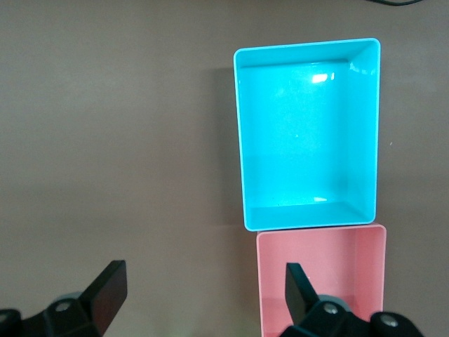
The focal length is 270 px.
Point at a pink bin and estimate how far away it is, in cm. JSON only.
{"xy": [342, 259], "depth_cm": 60.6}
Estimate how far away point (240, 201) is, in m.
0.595
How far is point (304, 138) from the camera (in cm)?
57.1
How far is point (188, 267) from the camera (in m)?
0.622
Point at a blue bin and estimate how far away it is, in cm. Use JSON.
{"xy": [307, 96], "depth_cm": 55.8}
